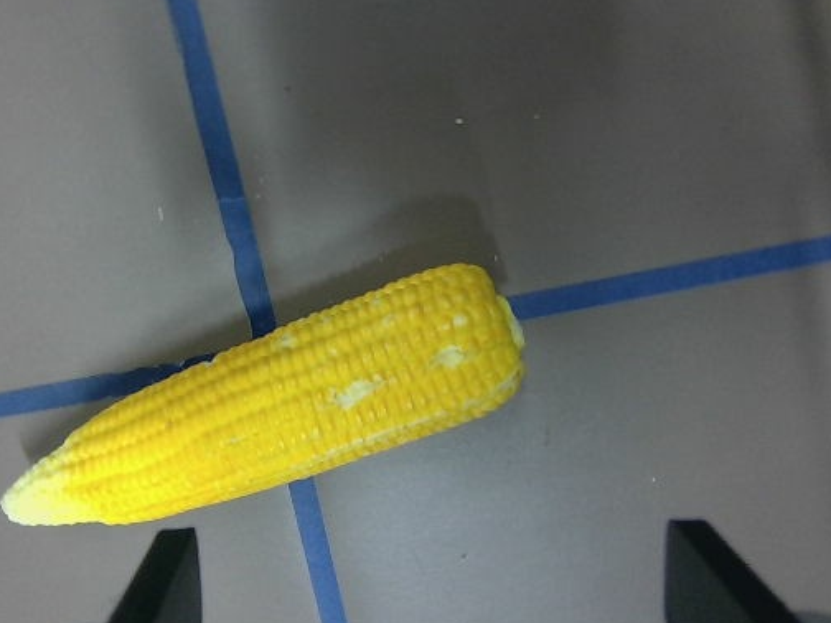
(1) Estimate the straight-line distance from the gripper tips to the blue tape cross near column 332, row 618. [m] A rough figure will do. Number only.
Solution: 0.18
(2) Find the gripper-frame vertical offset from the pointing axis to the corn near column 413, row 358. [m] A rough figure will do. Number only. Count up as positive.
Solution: 0.02
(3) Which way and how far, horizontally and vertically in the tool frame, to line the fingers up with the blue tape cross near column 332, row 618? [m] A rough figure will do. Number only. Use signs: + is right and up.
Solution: -0.03, -0.10
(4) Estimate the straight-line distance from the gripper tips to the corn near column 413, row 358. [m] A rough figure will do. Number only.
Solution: 0.08
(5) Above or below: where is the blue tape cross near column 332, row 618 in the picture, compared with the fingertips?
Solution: below
